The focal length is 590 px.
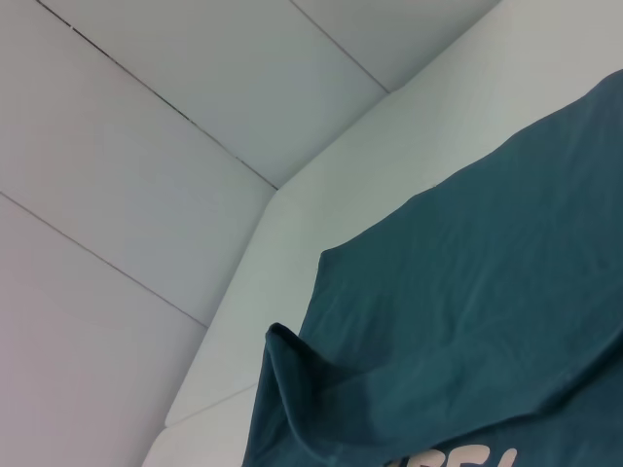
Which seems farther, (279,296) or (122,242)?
(122,242)

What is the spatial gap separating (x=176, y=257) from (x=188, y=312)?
0.115m

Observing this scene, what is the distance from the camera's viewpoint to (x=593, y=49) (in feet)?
1.956

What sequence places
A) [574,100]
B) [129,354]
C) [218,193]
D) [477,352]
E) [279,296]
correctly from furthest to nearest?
[218,193] > [129,354] > [279,296] > [574,100] > [477,352]

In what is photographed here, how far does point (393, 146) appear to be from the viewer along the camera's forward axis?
90.6 centimetres

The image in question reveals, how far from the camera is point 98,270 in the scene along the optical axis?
3.512 feet

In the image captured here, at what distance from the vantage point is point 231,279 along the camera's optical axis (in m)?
1.237

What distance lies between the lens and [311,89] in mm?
1149

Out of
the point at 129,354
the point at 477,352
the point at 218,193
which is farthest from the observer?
the point at 218,193

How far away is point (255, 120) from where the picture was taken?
1242 mm

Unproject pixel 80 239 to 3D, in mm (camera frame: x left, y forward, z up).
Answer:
(426, 1069, -8)

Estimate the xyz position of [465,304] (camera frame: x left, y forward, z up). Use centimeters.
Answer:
(-12.5, 49.7, -5.8)

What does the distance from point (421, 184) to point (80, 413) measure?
0.650 meters

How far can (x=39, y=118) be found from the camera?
1.098 metres

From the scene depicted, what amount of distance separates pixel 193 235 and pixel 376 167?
1.553ft

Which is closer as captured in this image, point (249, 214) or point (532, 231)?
point (532, 231)

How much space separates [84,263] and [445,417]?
81.3 cm

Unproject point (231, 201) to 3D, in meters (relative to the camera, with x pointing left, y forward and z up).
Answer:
(0.191, 1.305, 0.074)

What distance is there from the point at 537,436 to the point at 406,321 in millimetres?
213

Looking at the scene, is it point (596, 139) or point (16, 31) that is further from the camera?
point (16, 31)

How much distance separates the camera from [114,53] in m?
1.196

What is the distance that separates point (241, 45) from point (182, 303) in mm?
504

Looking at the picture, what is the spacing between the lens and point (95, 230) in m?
1.093
